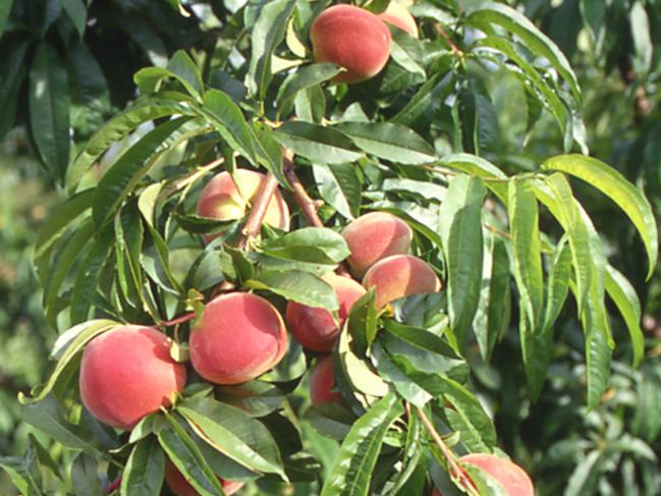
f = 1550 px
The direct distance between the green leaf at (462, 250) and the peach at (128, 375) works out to nine inches.
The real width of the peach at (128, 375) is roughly three inches.
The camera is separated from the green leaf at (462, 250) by forty-one inches.
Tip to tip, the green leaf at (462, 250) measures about four inches.
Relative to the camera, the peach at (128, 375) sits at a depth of thirty-nine inches.
